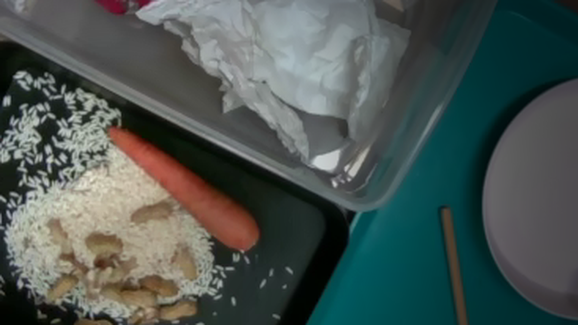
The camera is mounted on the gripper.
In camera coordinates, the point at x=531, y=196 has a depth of 0.39 m.
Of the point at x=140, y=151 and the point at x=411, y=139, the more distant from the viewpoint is the point at x=140, y=151.
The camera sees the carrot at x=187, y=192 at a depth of 0.36 m.
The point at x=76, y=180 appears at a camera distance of 0.37 m.
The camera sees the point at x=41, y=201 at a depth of 0.37 m.
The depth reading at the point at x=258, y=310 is 0.38 m.
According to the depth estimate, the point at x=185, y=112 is 0.38 m from the camera.
